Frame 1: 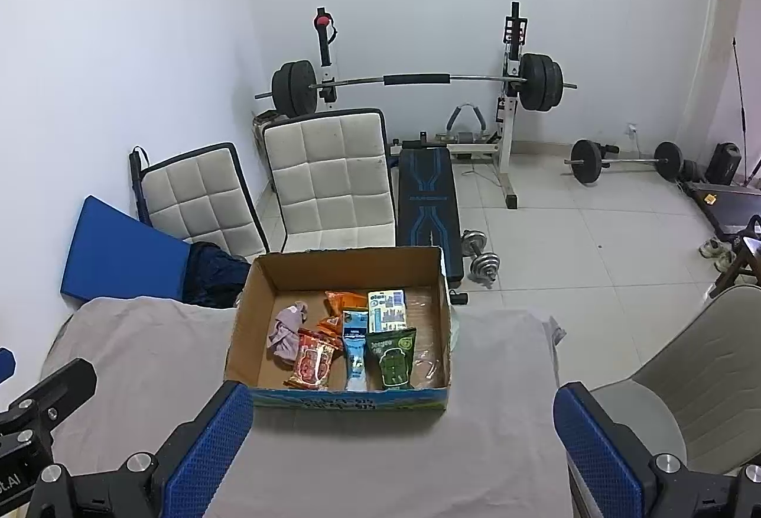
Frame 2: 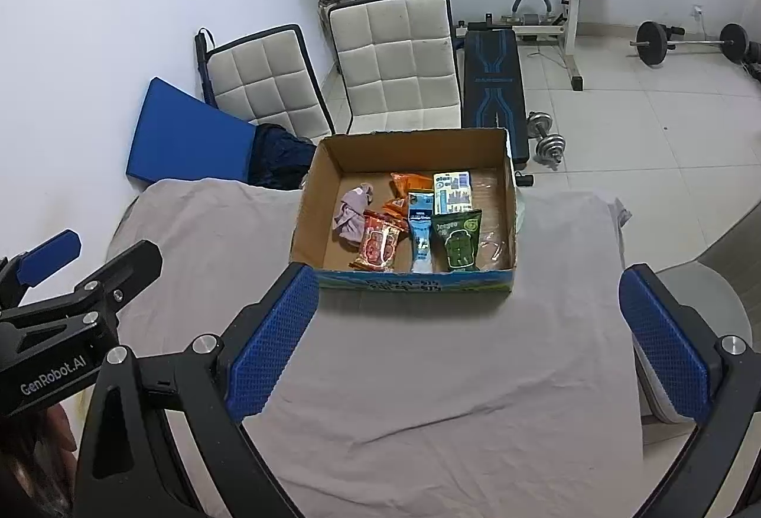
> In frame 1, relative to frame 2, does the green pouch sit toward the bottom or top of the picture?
bottom
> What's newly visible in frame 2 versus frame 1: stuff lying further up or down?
down
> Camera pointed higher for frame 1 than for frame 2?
yes
